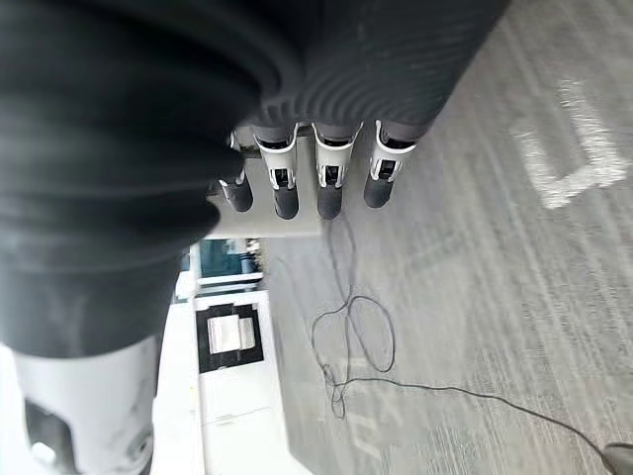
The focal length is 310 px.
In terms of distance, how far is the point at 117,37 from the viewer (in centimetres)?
6.7

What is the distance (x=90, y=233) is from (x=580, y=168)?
2.717 ft

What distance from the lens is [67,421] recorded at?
127 millimetres

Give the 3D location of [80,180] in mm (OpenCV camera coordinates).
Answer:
(-68, -22, 96)

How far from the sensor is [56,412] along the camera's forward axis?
0.401 feet

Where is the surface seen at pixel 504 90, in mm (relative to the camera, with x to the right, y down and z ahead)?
(491, -394, 759)

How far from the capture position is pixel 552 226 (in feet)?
2.185

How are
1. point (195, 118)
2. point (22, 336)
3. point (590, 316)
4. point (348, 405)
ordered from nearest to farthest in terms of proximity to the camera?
1. point (195, 118)
2. point (22, 336)
3. point (590, 316)
4. point (348, 405)

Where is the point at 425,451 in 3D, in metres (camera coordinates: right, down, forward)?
(0.393, 0.631, 0.997)

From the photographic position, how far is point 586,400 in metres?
0.607

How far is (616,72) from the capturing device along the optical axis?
1.852ft

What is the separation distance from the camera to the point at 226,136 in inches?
3.67

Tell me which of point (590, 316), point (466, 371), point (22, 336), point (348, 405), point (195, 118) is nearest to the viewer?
point (195, 118)

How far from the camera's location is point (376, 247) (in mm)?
1192

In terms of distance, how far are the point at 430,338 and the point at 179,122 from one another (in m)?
1.014

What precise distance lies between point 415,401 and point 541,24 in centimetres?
106.3

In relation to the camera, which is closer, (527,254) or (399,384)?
(527,254)

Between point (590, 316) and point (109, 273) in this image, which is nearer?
point (109, 273)

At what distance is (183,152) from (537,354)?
0.858m

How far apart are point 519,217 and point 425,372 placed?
21.40 inches

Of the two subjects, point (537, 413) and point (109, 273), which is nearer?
point (109, 273)

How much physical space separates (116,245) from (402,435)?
1248 mm

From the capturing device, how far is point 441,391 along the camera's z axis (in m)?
0.937
